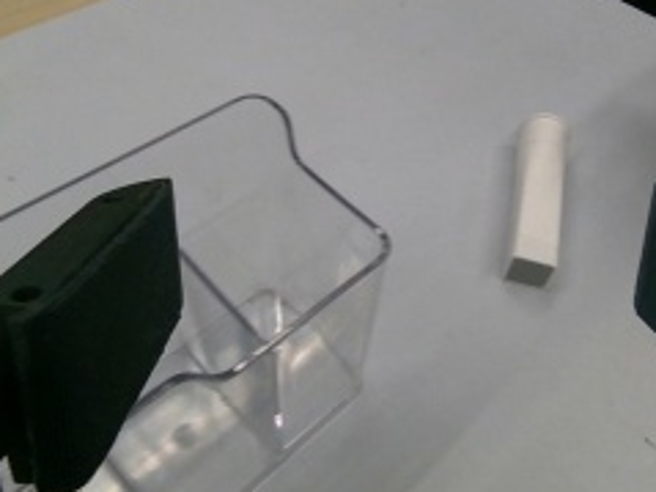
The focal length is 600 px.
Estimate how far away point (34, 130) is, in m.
0.294
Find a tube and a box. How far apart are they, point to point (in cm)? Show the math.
Tube: pixel (542, 199), depth ≈ 26.8 cm
Box: pixel (242, 333), depth ≈ 15.4 cm
Gap across the image ≈ 11.6 cm
Depth gap = 26.8 − 15.4 = 11.4 cm
Straight-line distance = √(gap across the image² + depth gap²) = √(11.6² + 11.4²) = 16.3 cm
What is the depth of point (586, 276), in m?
0.269
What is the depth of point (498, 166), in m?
0.308
